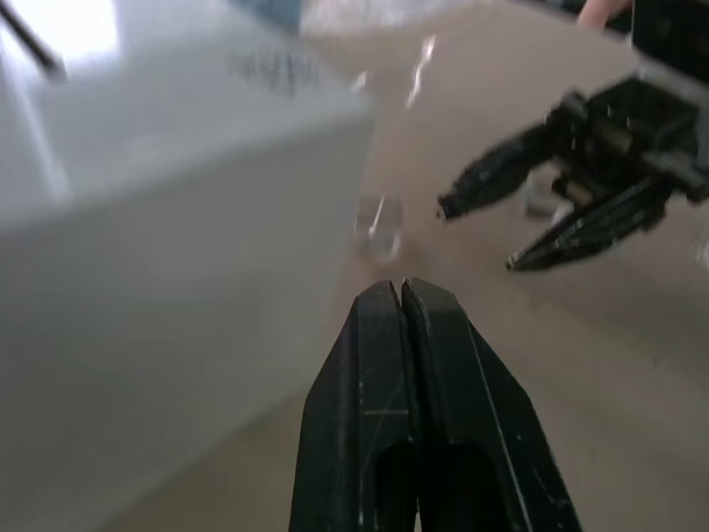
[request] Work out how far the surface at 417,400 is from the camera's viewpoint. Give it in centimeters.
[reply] It's 6.5cm away.
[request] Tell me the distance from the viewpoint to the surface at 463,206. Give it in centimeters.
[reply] Approximately 21.4cm.
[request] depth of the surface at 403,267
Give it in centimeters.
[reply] I'd say 28.4cm.
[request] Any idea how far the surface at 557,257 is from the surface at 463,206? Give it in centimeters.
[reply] My estimate is 4.9cm.
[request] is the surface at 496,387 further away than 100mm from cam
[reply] No.
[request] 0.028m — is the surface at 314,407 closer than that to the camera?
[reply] No.
